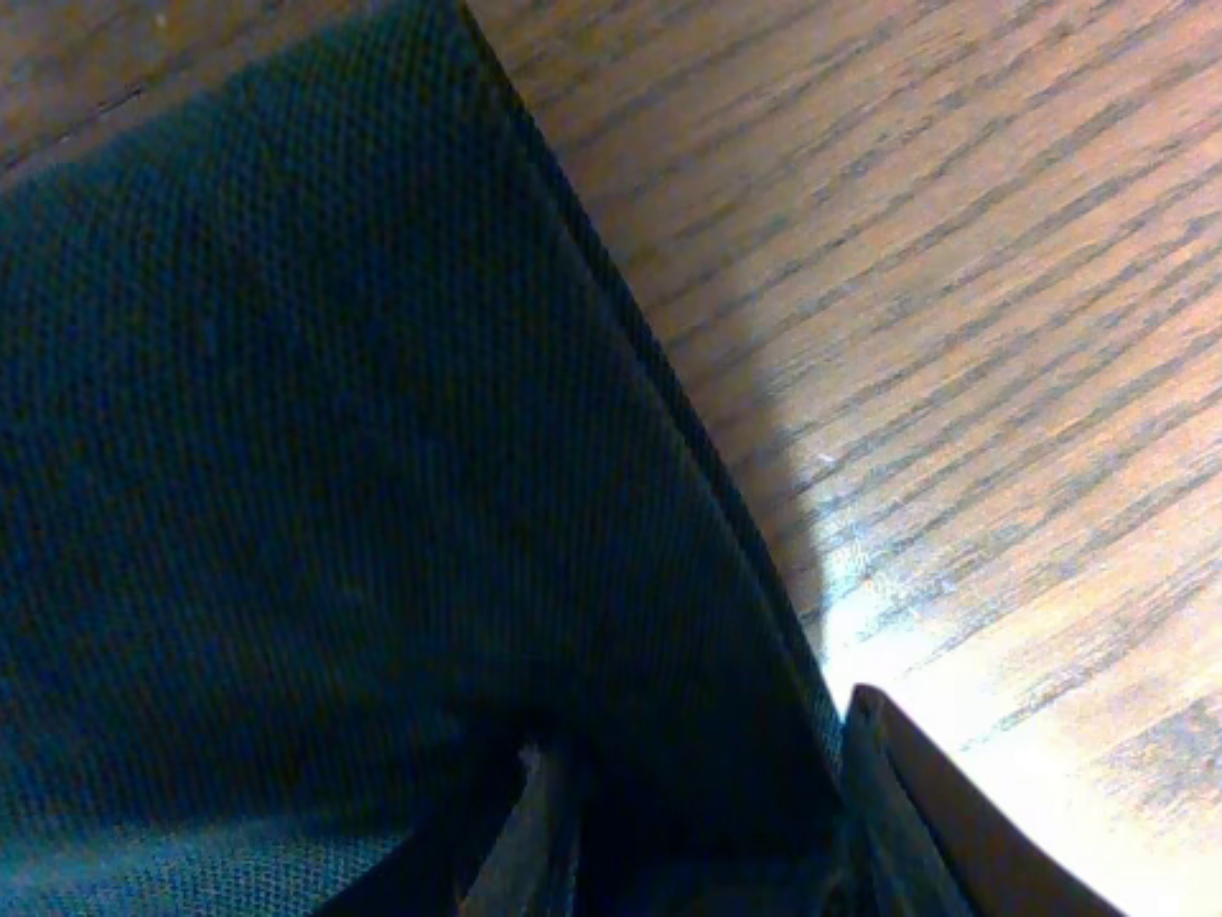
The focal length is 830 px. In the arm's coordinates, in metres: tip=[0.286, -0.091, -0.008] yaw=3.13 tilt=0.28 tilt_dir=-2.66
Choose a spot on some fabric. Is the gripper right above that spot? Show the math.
Fabric: at (329, 543)
Going straight down, the gripper lands at: (698, 751)
Error right in the picture ≈ -0.037 m
Error up in the picture ≈ 0.028 m
Picture right, in the arm's axes = (cos(yaw), sin(yaw)) = (cos(3.13), sin(3.13)) = (-1.000, 0.012)
Picture up, in the arm's axes = (-sin(yaw), cos(yaw)) = (-0.012, -1.000)
Move = error right × picture right + error up × picture up = -0.037 × (-1.000, 0.012) + 0.028 × (-0.012, -1.000) = (0.037, -0.028) m
New position = tip + move = (0.286, -0.091) + (0.037, -0.028) = (0.323, -0.119) m
Length of the move = √(0.037² + (-0.028)²) = 0.046 m
Lined up (within 0.02 m)? 0.046 ≥ 0.02, so no
